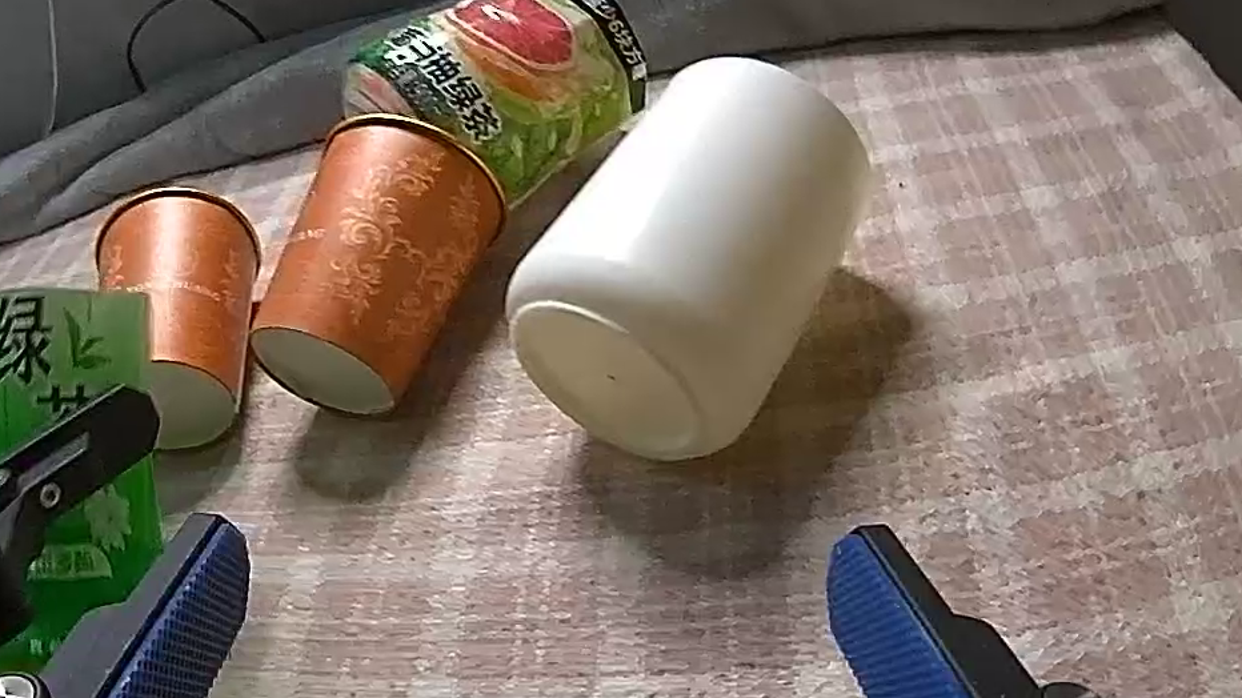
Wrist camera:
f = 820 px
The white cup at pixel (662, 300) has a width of 6.5 cm.
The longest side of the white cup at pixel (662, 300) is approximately 10.9 cm.
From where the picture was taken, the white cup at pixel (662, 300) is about 17.2 cm away.
